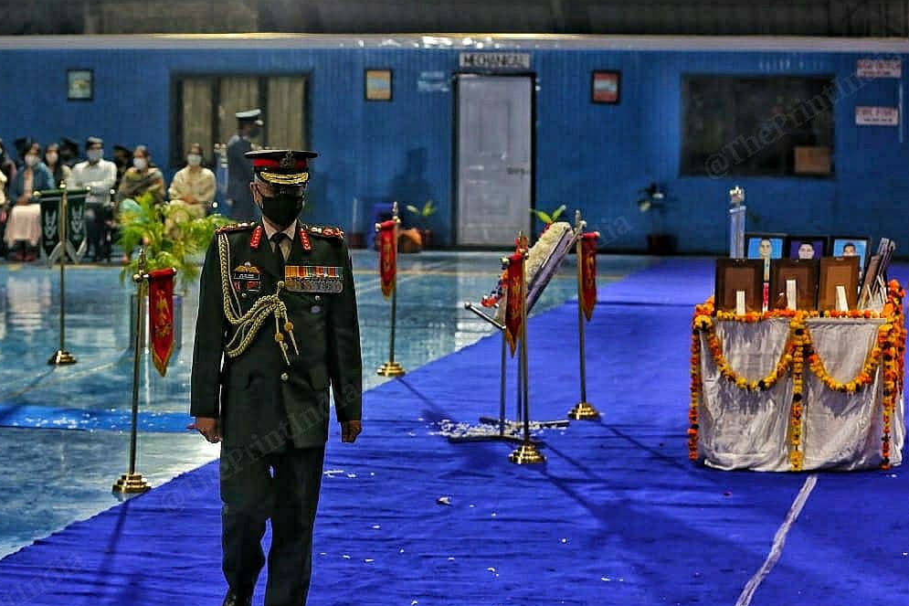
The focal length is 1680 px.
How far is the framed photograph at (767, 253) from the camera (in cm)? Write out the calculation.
Edges: (765, 233), (765, 279)
Real size ≈ 26.6 cm
Size in the image = 279 − 233 = 46 px
Depth = focal length × real size ÷ size in the image = 1680 × 26.6 ÷ 46 = 971.5 cm
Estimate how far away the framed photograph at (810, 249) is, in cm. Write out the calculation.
Edges: (784, 247), (828, 247)
Real size ≈ 24.9 cm
Size in the image = 828 − 784 = 44 px
Depth = focal length × real size ÷ size in the image = 1680 × 24.9 ÷ 44 = 950.7 cm
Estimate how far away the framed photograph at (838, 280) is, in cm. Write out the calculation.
Edges: (838, 257), (838, 310)
Real size ≈ 28.7 cm
Size in the image = 310 − 257 = 53 px
Depth = focal length × real size ÷ size in the image = 1680 × 28.7 ÷ 53 = 909.7 cm
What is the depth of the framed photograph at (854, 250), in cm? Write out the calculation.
Edges: (831, 252), (869, 252)
Real size ≈ 22.0 cm
Size in the image = 869 − 831 = 38 px
Depth = focal length × real size ÷ size in the image = 1680 × 22.0 ÷ 38 = 972.6 cm
